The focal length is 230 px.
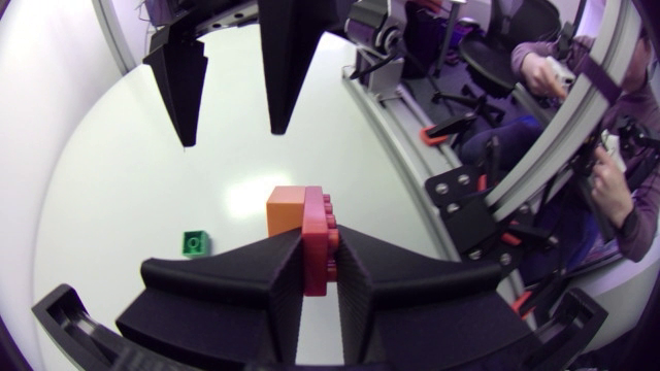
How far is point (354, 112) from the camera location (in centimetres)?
39.8

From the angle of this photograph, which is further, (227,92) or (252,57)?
(252,57)

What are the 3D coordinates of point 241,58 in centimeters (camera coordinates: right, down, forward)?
(-19.9, -28.2, 53.6)

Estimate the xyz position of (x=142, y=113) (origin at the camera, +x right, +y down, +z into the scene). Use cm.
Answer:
(-42.1, -12.9, 43.4)

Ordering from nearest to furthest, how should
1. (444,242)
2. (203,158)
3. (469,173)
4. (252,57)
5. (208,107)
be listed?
(444,242) → (469,173) → (203,158) → (208,107) → (252,57)

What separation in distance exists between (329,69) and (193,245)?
1.403 ft

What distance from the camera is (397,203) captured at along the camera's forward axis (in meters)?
0.296

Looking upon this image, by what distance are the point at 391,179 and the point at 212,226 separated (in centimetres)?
25.1

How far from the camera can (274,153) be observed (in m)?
0.349

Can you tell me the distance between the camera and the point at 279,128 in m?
0.121

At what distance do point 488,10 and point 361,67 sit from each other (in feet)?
9.978

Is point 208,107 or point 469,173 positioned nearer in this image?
point 469,173

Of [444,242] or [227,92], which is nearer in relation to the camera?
[444,242]

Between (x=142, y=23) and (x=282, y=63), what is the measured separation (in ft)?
4.973

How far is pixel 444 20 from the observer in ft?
4.662

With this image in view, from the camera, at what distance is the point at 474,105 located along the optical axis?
1338mm

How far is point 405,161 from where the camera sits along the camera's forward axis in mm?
291

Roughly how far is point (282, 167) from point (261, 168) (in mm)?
31

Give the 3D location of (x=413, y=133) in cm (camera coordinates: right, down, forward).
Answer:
(13.4, -4.9, 31.4)

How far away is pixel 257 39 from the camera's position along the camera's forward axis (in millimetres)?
604

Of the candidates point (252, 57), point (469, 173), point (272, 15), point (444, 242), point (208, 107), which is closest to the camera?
point (272, 15)

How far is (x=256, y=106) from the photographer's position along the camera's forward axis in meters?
0.416

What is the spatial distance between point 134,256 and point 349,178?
34.1 centimetres
